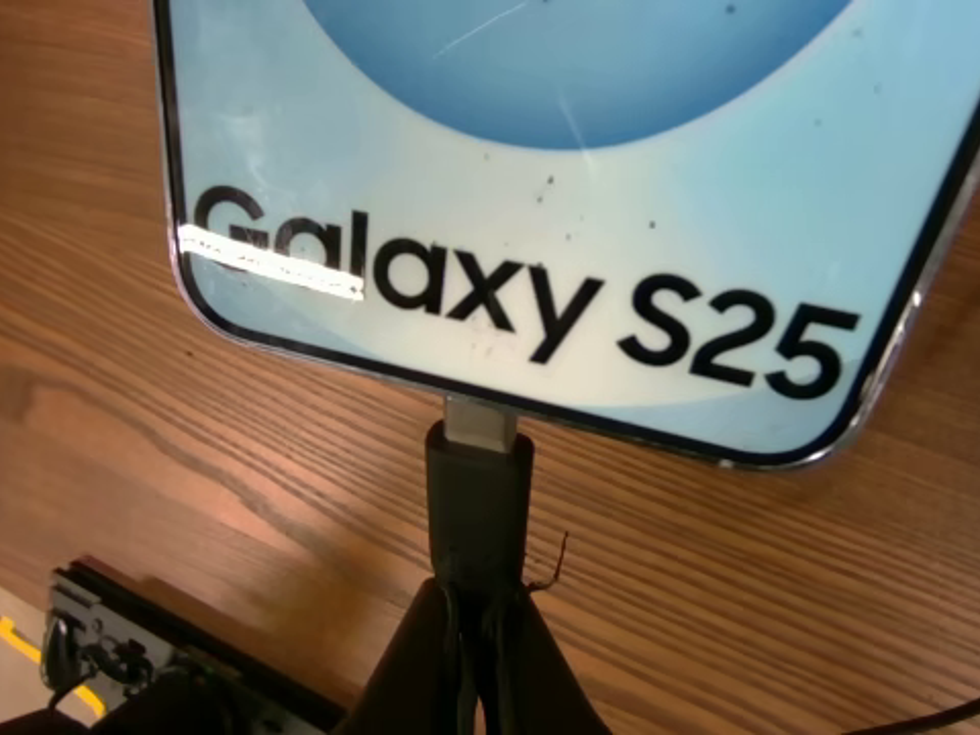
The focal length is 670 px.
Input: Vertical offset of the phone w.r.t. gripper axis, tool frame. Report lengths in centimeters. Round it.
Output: 6 centimeters up
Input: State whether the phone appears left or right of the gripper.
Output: Right
